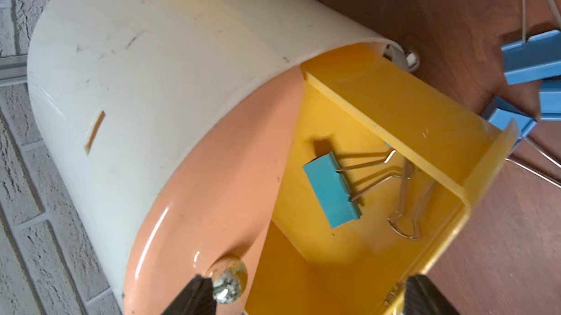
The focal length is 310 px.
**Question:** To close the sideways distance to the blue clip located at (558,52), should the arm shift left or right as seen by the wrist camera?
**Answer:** right

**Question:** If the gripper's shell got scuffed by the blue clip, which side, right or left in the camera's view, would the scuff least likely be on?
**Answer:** left

